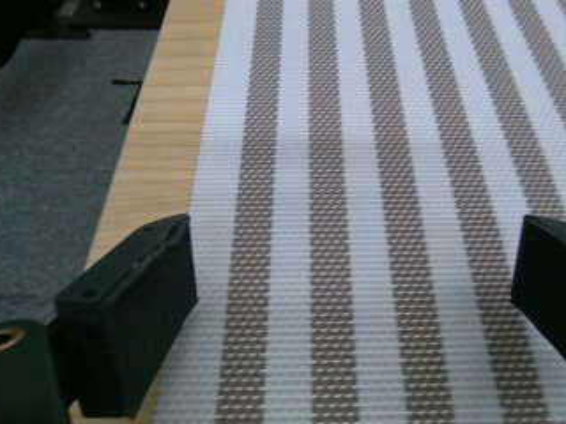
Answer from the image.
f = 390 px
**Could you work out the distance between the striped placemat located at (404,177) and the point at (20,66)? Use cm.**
138.1cm

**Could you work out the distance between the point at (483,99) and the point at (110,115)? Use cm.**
107.9cm

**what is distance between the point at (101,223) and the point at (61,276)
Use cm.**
82.5cm

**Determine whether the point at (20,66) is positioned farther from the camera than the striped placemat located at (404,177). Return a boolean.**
true

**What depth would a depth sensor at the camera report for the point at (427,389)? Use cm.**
9.1cm

